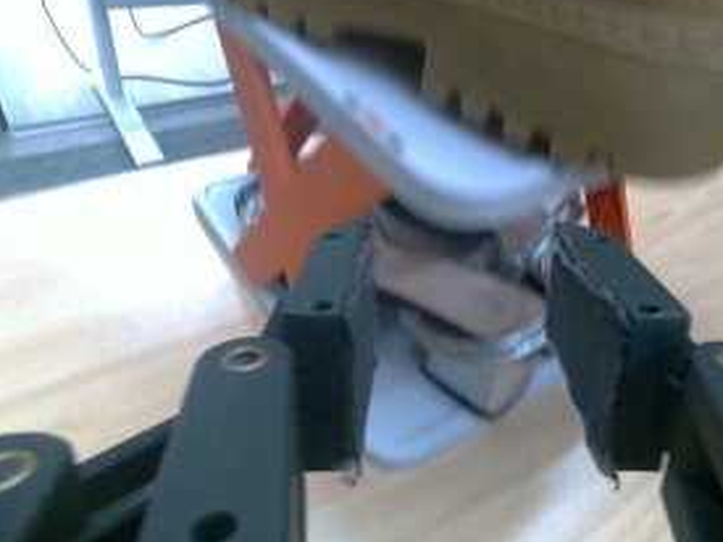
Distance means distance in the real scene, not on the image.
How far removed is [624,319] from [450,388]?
0.235 metres

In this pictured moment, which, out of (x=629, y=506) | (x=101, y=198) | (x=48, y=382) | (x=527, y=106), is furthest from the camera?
(x=101, y=198)

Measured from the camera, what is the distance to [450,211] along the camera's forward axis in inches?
6.72

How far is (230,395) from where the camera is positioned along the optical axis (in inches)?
2.72

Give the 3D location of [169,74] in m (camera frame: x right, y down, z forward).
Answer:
(-0.582, -0.601, 1.821)

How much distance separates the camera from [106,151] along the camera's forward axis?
58.93 inches

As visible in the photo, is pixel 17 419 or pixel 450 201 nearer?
pixel 450 201

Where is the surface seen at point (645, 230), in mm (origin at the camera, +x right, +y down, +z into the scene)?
(239, -34, 455)

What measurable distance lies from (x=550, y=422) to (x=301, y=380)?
0.873 ft

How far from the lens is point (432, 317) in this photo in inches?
11.23

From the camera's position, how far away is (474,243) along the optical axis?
0.339m

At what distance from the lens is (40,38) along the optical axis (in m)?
1.853

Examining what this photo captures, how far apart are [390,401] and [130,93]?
5.469 feet

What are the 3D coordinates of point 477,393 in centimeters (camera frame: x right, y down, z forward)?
(6.0, 6.3, 29.0)

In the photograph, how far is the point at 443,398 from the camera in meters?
0.306

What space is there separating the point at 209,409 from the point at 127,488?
15mm

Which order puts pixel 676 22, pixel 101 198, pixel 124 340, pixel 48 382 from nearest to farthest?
pixel 676 22, pixel 48 382, pixel 124 340, pixel 101 198

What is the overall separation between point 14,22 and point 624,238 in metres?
2.095

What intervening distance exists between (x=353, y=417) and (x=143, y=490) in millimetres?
29

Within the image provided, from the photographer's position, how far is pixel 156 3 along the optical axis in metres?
1.569

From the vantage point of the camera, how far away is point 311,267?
9.5cm

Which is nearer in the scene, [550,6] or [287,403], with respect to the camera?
[287,403]

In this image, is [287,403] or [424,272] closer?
[287,403]
